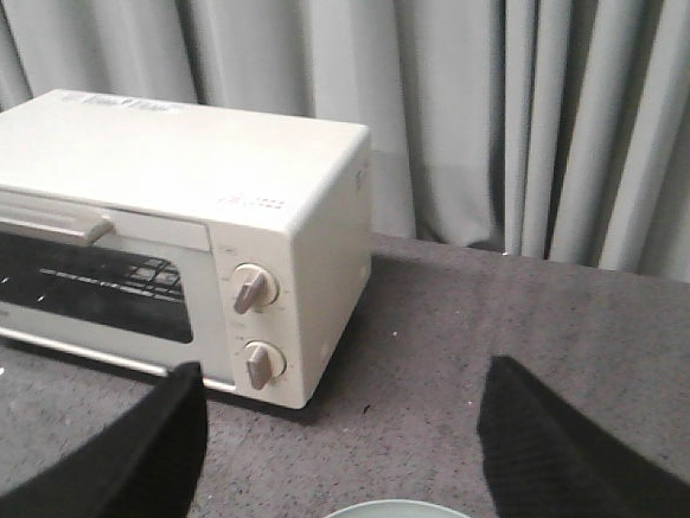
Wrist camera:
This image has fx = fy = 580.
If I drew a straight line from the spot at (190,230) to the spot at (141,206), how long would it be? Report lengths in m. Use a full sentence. The vector from the spot at (190,230) to the spot at (141,206) has a length of 0.041 m.
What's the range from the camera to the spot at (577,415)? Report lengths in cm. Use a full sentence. From the lens, the spot at (577,415) is about 8.8 cm away.
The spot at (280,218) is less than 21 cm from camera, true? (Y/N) N
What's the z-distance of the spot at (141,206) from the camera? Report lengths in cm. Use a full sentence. Looking through the camera, the spot at (141,206) is about 40.0 cm away.
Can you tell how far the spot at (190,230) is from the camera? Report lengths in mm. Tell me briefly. The depth of the spot at (190,230) is 390 mm.
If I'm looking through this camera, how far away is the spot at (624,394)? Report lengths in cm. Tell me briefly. The spot at (624,394) is at a depth of 50.1 cm.
